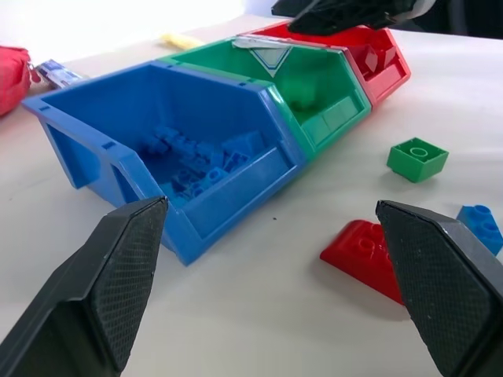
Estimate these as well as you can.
Q: Judging by true size rather than image size, which is smaller: the green block at pixel column 414, row 159 or the blue bin at pixel column 152, row 129?
A: green block
Q: Moving the red block at pixel column 357, row 251 horizontally to reach the small blue block at pixel column 477, row 217: right or left?
A: right
Q: Does the red block at pixel column 357, row 251 lie farther from the camera than the blue bin at pixel column 152, row 129, or closer to it?
A: closer
Q: Relative to the red block at pixel column 357, row 251, which way is the blue bin at pixel column 152, row 129 in the photo: right or left?
A: left
